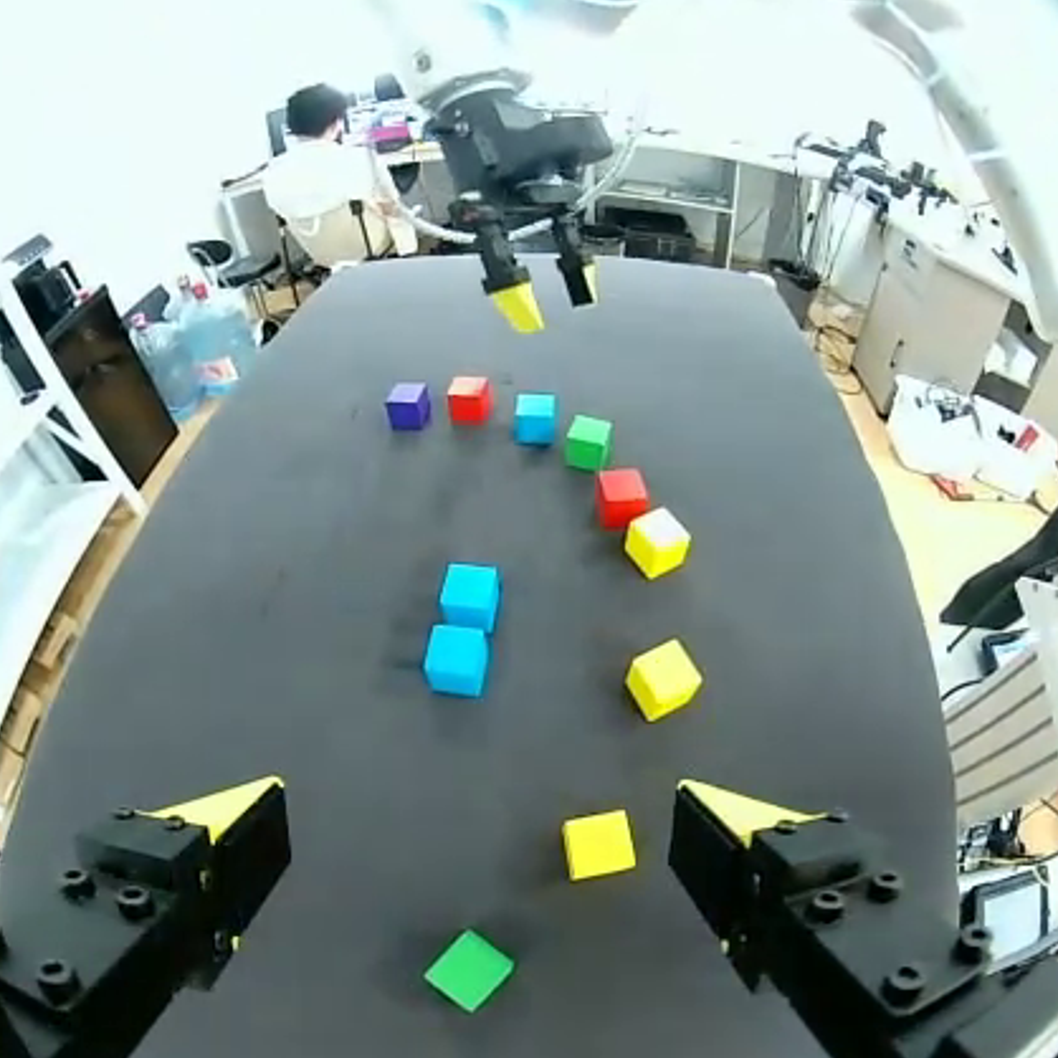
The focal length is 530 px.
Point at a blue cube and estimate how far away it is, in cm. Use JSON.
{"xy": [456, 656], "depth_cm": 30.5}
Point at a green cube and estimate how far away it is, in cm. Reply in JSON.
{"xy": [472, 968], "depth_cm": 20.8}
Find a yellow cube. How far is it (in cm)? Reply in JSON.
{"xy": [664, 682], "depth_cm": 28.0}
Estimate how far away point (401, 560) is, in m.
0.382
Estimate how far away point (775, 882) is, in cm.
6.2
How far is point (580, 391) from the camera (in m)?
0.477
